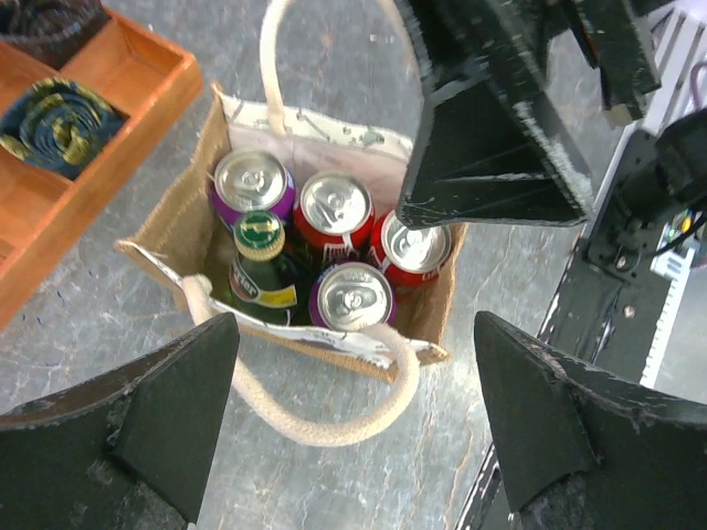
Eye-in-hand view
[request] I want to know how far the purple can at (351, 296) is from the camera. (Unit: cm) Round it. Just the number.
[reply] 31
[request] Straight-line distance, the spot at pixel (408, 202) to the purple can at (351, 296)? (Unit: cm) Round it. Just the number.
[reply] 14
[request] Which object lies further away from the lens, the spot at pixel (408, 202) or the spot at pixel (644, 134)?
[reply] spot at pixel (644, 134)
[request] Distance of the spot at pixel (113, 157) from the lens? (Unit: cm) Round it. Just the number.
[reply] 40
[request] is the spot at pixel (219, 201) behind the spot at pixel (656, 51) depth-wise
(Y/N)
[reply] N
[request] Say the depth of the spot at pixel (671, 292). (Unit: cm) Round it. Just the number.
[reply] 47
